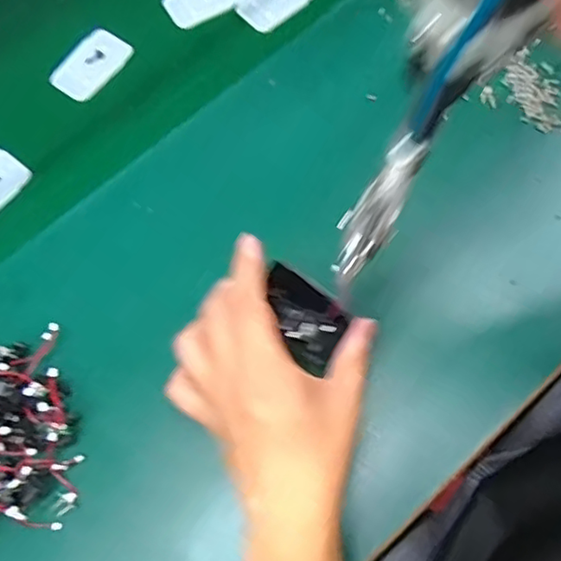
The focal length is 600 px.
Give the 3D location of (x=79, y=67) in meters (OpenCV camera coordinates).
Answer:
(-0.175, -0.185, 0.547)

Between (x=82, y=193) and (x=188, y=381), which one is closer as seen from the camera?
(x=188, y=381)

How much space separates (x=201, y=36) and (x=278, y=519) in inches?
16.49

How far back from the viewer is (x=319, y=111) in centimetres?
54.1

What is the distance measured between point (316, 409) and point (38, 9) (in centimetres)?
44.8

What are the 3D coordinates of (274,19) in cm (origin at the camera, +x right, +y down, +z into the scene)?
(-0.5, -23.3, 55.1)

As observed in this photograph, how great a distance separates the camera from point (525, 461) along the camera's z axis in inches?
18.57

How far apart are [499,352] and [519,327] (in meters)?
0.03

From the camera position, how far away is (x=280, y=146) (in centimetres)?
54.7

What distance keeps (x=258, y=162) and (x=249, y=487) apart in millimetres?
304

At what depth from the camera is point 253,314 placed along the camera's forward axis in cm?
35.1

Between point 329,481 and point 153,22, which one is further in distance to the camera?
point 153,22

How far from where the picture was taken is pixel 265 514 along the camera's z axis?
33.5cm

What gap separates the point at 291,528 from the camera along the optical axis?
0.33 meters

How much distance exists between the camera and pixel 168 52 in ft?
1.82

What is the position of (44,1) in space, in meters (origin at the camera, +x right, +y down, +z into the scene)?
(-0.210, -0.249, 0.565)

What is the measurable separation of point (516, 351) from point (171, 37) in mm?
425

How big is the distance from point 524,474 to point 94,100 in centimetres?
47.6

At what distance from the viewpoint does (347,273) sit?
0.30 meters

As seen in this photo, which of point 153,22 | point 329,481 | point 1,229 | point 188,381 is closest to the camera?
point 329,481

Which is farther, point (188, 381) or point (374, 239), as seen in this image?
point (188, 381)

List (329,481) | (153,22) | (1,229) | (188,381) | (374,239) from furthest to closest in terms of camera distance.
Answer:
(153,22)
(1,229)
(188,381)
(329,481)
(374,239)

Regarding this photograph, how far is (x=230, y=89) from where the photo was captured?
1.718ft
